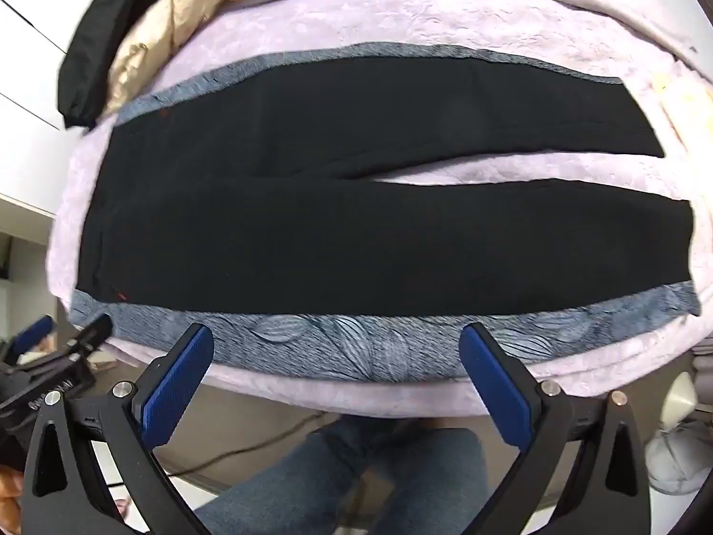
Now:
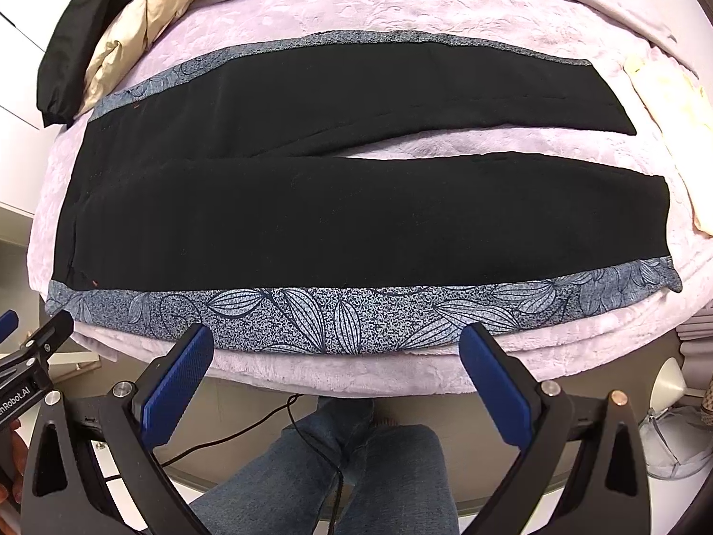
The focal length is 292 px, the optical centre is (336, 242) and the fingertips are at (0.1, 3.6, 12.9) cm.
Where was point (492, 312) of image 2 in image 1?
[533, 341]
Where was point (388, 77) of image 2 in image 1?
[432, 96]
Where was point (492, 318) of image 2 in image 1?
[533, 347]
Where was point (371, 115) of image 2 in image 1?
[417, 138]
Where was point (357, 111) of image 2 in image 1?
[403, 133]
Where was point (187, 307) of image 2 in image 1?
[228, 330]
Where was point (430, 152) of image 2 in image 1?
[476, 177]
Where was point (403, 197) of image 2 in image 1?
[452, 226]
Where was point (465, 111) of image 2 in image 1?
[508, 134]
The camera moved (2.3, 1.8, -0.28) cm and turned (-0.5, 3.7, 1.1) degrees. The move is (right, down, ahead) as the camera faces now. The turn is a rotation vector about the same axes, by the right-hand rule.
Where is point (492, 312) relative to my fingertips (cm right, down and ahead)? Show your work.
Same point in image 1: (533, 341)
Lens distortion: too large to triangulate
Estimated depth: about 17.7 cm
Right of the camera: about 10.8 cm
Down from the camera: about 4.8 cm
Offset = (right, down, depth) - fingertips = (10.8, 4.8, 17.7) - (0.1, 3.6, 12.9) = (10.7, 1.2, 4.8) cm
Between the fingers? no
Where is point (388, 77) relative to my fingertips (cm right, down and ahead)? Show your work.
Same point in image 1: (432, 96)
Lens distortion: too large to triangulate
Estimated depth: about 23.8 cm
Right of the camera: about 4.8 cm
Down from the camera: about -15.4 cm
Offset = (right, down, depth) - fingertips = (4.8, -15.4, 23.8) - (0.1, 3.6, 12.9) = (4.7, -19.0, 10.9) cm
Between the fingers? no
